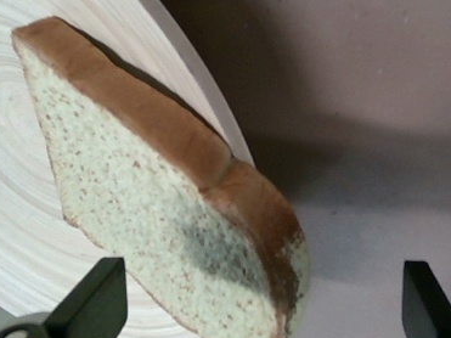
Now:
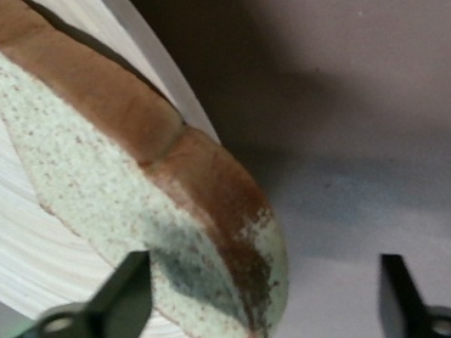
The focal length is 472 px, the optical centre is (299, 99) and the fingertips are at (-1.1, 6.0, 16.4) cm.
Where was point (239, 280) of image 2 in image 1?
[275, 291]
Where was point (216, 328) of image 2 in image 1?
[239, 335]
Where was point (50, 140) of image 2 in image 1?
[100, 161]
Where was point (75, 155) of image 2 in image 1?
[127, 176]
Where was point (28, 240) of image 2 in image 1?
[38, 249]
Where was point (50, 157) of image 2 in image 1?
[94, 175]
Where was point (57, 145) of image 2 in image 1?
[107, 166]
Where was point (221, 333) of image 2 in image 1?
out of view
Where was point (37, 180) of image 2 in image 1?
[68, 194]
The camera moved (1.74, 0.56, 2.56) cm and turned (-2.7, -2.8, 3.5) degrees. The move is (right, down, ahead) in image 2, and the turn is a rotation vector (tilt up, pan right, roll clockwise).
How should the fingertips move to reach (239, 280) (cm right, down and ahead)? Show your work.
Match in image 1: (275, 291)
Lens distortion: small
Without the rotation = (275, 291) rotated by (2.7, 2.8, -3.5) degrees = (309, 266)
Parallax in x = 309 - 239 = 70 px
Pixels from centre = 309 - 299 = 10 px
Depth = (focal length × move right - pixels from centre × move ahead) / parallax = (472 × 1.74 - 10 × 2.56) / 70 = (821.28 - 25.6) / 70 = 795.68 / 70 = 11.4 cm
Right of the camera = (x - centre x) × depth / focal length = (239 - 299) × 11.4 / 472 = -1.4 cm
Down from the camera = (y - centre y) × depth / focal length = (280 - 99) × 11.4 / 472 = 4.4 cm
From the fingertips = (right, down, depth) - fingertips = (-1.4, 4.4, 11.4) - (-1.1, 6.0, 16.4) = (-0.3, -1.6, -5.0) cm
Is that point where the fingertips would close? no
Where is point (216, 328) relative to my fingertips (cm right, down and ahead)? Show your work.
Match in image 1: (239, 335)
Lens distortion: small
Without the rotation = (239, 335) rotated by (2.7, 2.8, -3.5) degrees = (277, 309)
Parallax in x = 277 - 216 = 61 px
Pixels from centre = 277 - 299 = -22 px
Depth = (focal length × move right - pixels from centre × move ahead) / parallax = (472 × 1.74 - (-22) × 2.56) / 61 = (821.28 - (-56.32)) / 61 = 877.6 / 61 = 14.4 cm
Right of the camera = (x - centre x) × depth / focal length = (216 - 299) × 14.4 / 472 = -2.5 cm
Down from the camera = (y - centre y) × depth / focal length = (328 - 99) × 14.4 / 472 = 7.0 cm
From the fingertips = (right, down, depth) - fingertips = (-2.5, 7.0, 14.4) - (-1.1, 6.0, 16.4) = (-1.4, 1.0, -2.0) cm
Is that point where the fingertips would close? yes
